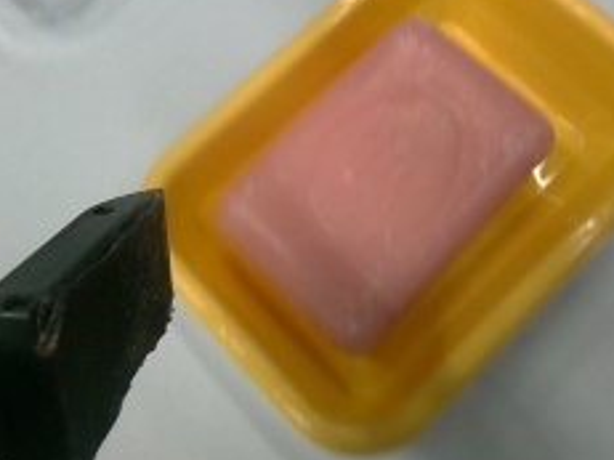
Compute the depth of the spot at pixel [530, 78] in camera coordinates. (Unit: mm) 166mm
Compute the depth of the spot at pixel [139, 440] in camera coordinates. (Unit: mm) 176mm
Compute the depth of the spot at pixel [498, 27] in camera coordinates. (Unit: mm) 165mm
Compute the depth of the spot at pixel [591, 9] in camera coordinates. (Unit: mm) 143mm
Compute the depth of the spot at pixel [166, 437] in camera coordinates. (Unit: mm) 175mm
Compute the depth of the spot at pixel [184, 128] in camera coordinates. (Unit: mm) 191mm
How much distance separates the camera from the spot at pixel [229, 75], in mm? 192mm
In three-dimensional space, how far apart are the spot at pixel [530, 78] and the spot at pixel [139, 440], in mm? 157mm
